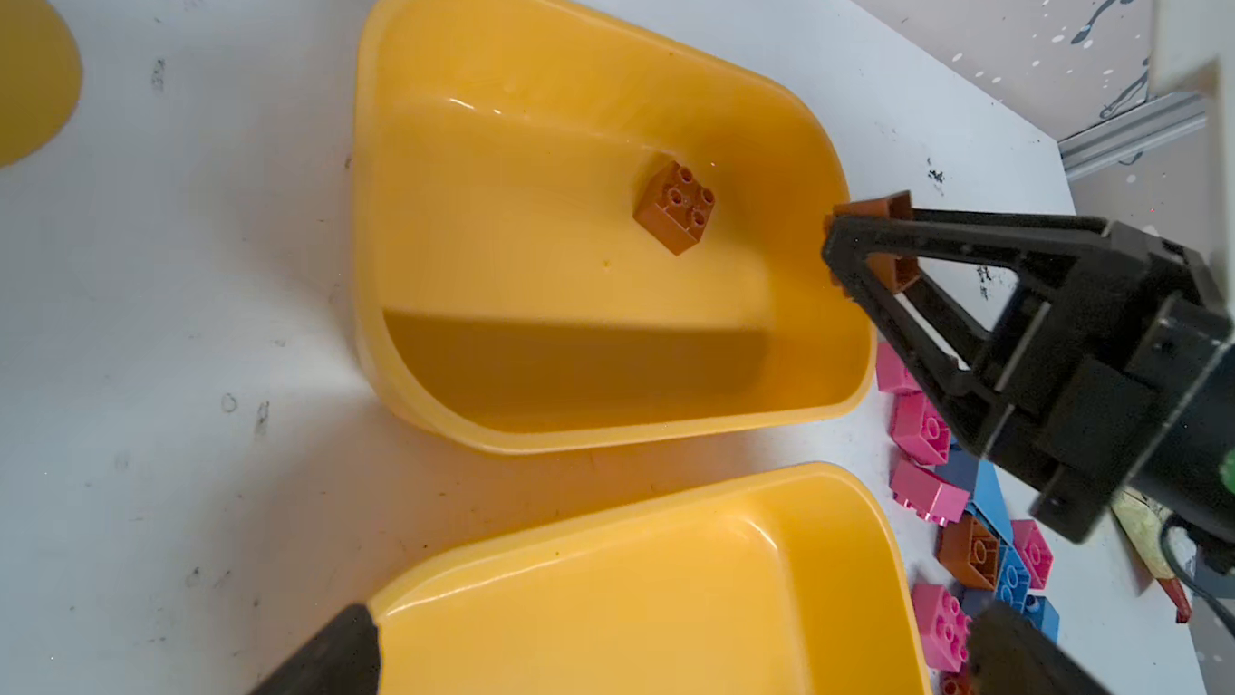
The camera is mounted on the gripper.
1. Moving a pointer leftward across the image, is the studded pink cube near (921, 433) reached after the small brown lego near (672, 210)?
no
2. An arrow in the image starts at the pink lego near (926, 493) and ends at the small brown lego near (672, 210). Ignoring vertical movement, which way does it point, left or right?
left
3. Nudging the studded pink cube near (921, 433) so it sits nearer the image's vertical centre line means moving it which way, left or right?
left
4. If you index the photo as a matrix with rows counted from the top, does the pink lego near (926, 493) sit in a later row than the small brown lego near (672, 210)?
yes
